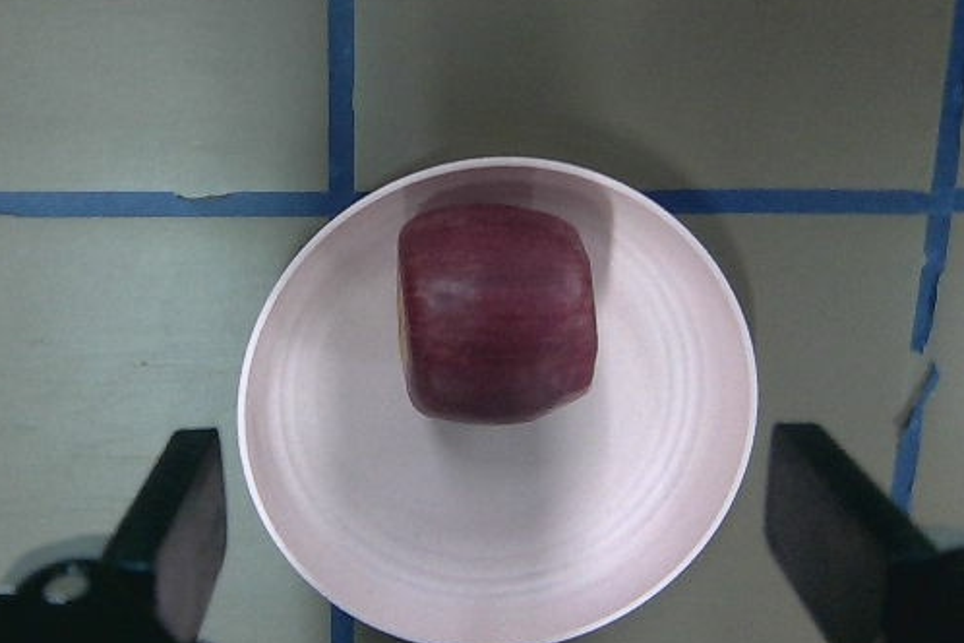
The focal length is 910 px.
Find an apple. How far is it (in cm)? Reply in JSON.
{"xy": [496, 277], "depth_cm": 29.1}
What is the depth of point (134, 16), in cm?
33.0
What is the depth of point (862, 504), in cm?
11.7
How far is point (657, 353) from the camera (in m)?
0.360
